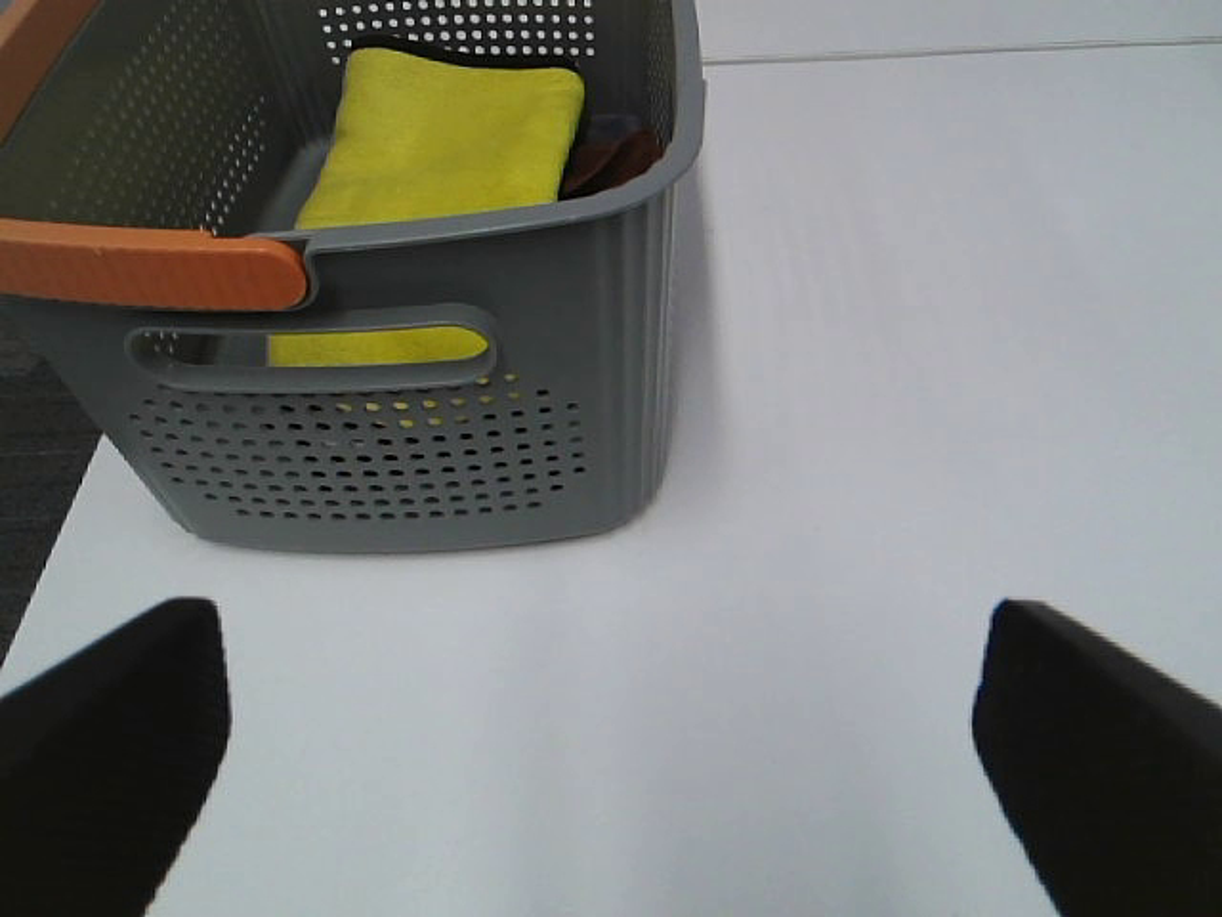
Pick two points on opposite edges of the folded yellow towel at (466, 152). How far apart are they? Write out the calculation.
Actual size ≈ 13.3 cm
Endpoints: (335, 138), (566, 164)
Size in the image = √((566 - 335)² + (164 - 138)²) = 232 px
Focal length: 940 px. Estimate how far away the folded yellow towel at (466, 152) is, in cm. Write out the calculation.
Distance from the camera = focal length × actual size / size in the image = 940 × 13.3 / 232 = 53.9 cm
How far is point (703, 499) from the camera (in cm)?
41.4
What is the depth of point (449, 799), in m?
0.34
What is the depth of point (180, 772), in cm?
10.8
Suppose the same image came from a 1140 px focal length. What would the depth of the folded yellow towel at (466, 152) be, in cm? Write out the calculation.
Distance from the camera = focal length × actual size / size in the image = 1140 × 13.3 / 232 = 65.4 cm
